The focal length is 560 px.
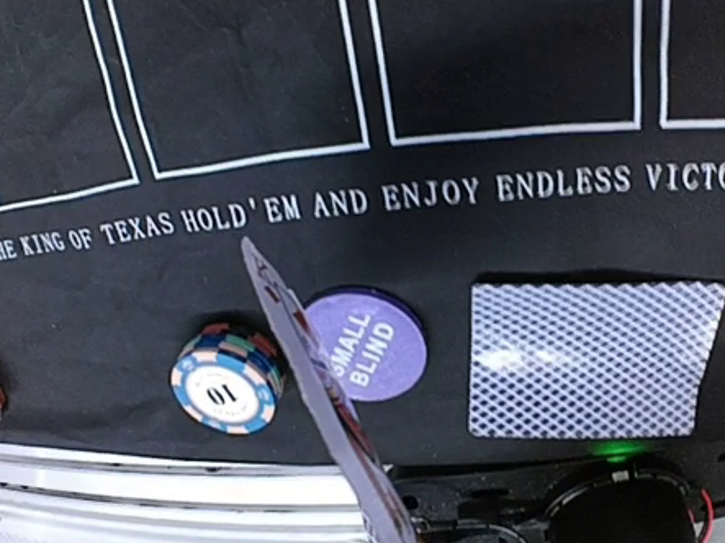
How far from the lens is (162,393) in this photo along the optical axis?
8.65 inches

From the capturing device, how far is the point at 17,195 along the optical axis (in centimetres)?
17.8

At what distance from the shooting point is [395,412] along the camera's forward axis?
20.5 cm

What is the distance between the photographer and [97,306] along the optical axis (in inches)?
7.88

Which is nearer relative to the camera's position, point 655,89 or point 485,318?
point 655,89

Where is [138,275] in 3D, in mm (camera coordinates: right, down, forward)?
(-81, 1, 190)

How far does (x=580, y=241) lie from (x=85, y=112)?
0.526 feet

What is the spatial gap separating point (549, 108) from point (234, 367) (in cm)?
13.0

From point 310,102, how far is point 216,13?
37mm

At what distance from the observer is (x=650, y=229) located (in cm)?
15.2

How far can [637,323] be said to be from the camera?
166mm

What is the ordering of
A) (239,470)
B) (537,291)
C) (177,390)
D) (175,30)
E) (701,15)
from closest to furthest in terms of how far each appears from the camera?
(701,15)
(175,30)
(537,291)
(177,390)
(239,470)

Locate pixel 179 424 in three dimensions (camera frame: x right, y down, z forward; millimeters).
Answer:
(-80, 66, 227)

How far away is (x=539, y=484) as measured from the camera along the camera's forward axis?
21.4 cm

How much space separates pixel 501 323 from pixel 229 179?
3.85 inches

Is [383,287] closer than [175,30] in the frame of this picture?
No

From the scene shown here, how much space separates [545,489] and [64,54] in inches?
9.57

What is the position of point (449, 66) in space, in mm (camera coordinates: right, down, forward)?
(22, -54, 139)

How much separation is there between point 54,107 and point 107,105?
0.02 m

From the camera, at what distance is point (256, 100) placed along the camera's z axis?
15.2cm

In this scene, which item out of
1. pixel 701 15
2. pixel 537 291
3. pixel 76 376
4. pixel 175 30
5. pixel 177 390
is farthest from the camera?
pixel 76 376

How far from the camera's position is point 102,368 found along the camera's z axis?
0.22m

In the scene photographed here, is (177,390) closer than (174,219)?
No
